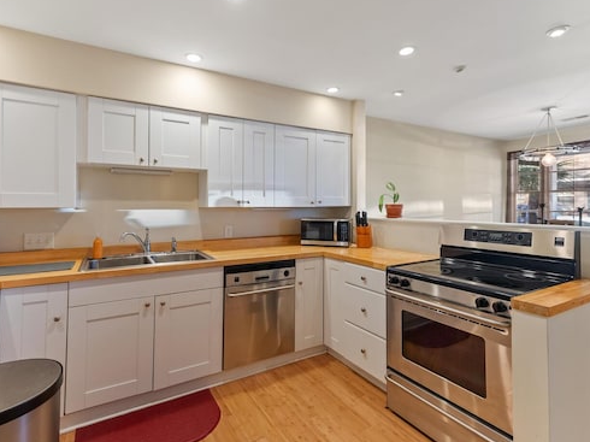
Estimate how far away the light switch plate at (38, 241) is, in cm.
230.1
